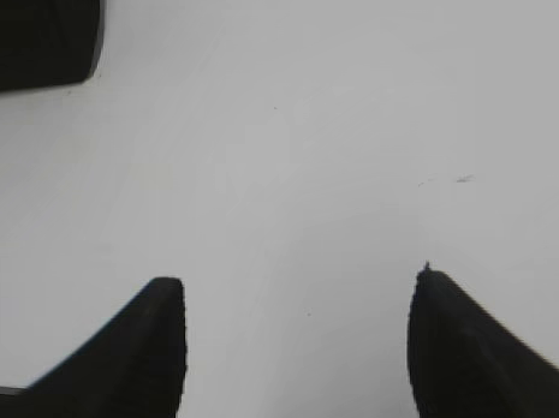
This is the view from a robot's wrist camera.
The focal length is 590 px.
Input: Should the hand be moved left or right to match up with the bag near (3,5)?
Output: Easy: left.
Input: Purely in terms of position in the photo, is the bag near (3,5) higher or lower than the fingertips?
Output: The bag near (3,5) is higher in the photo.
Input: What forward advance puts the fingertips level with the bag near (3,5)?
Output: 29.8 cm more.
